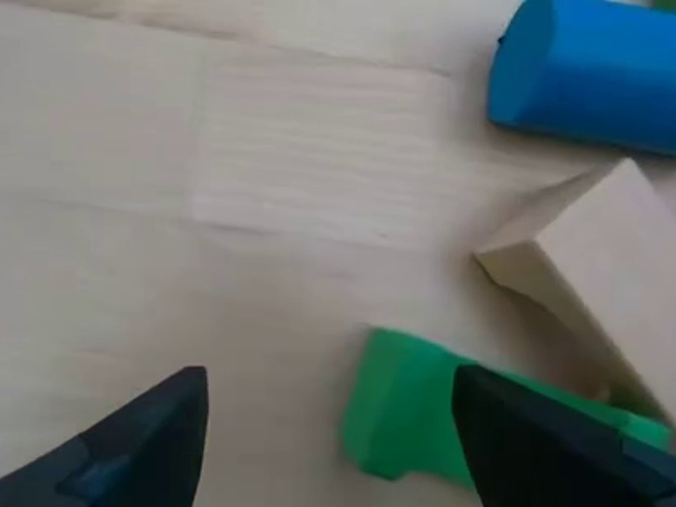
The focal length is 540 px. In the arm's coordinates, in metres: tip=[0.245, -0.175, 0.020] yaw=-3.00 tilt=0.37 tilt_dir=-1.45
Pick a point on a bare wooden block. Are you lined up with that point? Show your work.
Bare wooden block: pixel (633, 301)
Spot straight below the gripper: (328, 370)
Error right in the image ≈ 0.061 m
Error up in the image ≈ 0.018 m
Image right, in the arm's axes = (cos(yaw), sin(yaw)) = (cos(-3.00), sin(-3.00)) = (-0.990, -0.141)
Image up, in the arm's axes = (-sin(yaw), cos(yaw)) = (0.141, -0.990)
Move = error right · image right + error up · image up = 0.061 · (-0.990, -0.141) + 0.018 · (0.141, -0.990) = (-0.058, -0.026) m
Target = tip + move = (0.245, -0.175) + (-0.058, -0.026) = (0.187, -0.201) m
Length of the move = √((-0.058)² + (-0.026)²) = 0.064 m
Lined up (within 0.02 m)? 0.064 ≥ 0.02, so no
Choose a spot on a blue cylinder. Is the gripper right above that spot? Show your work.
Blue cylinder: pixel (660, 75)
Spot straight below the gripper: (328, 370)
Error right in the image ≈ 0.070 m
Error up in the image ≈ 0.066 m
Image right, in the arm's axes = (cos(yaw), sin(yaw)) = (cos(-3.00), sin(-3.00)) = (-0.990, -0.141)
Image up, in the arm's axes = (-sin(yaw), cos(yaw)) = (0.141, -0.990)
Move = error right · image right + error up · image up = 0.070 · (-0.990, -0.141) + 0.066 · (0.141, -0.990) = (-0.060, -0.075) m
Target = tip + move = (0.245, -0.175) + (-0.060, -0.075) = (0.185, -0.250) m
Length of the move = √((-0.060)² + (-0.075)²) = 0.096 m
Lined up (within 0.02 m)? 0.096 ≥ 0.02, so no
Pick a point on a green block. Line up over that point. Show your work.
Green block: pixel (399, 424)
Spot straight below the gripper: (328, 370)
Error right in the image ≈ 0.013 m
Error up in the image ≈ -0.009 m
Image right, in the arm's axes = (cos(yaw), sin(yaw)) = (cos(-3.00), sin(-3.00)) = (-0.990, -0.141)
Image up, in the arm's axes = (-sin(yaw), cos(yaw)) = (0.141, -0.990)
Move = error right · image right + error up · image up = 0.013 · (-0.990, -0.141) + (-0.009) · (0.141, -0.990) = (-0.014, 0.007) m
Target = tip + move = (0.245, -0.175) + (-0.014, 0.007) = (0.231, -0.168) m
Length of the move = √((-0.014)² + 0.007²) = 0.016 m
Lined up before moving (within 0.02 m)? 0.016 < 0.02, so yes
